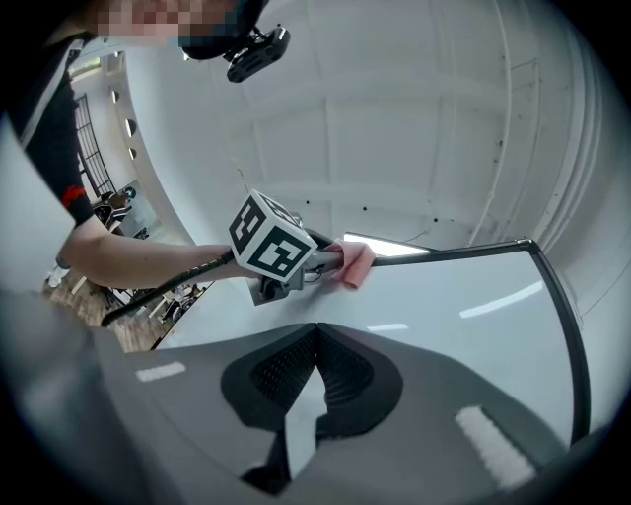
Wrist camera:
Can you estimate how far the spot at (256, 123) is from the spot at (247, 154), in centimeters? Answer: 66.5 centimeters or so.
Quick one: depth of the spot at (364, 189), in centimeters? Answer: 206.6 centimeters, roughly.
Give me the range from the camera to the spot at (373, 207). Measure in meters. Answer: 2.171 meters.
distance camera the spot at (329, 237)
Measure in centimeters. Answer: The spot at (329, 237) sits about 293.5 centimeters away.
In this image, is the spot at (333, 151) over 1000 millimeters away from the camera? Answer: yes
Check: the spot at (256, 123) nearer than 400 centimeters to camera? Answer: yes
